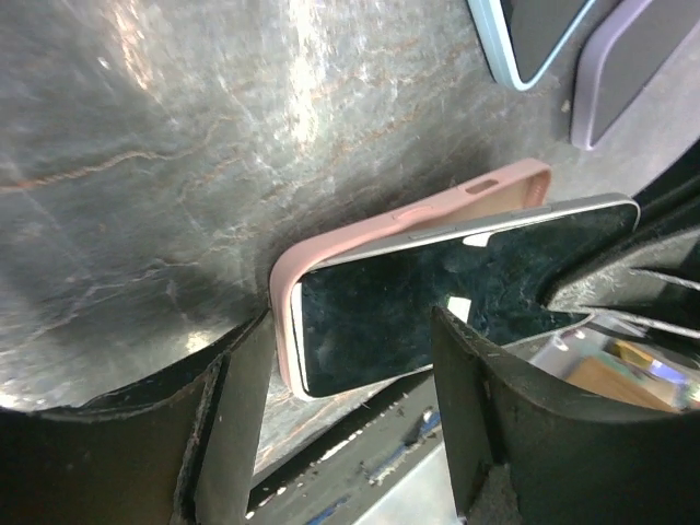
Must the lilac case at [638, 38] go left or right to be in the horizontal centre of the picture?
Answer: left
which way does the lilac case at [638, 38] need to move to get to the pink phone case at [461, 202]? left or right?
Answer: left
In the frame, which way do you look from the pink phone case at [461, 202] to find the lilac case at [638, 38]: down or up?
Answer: up
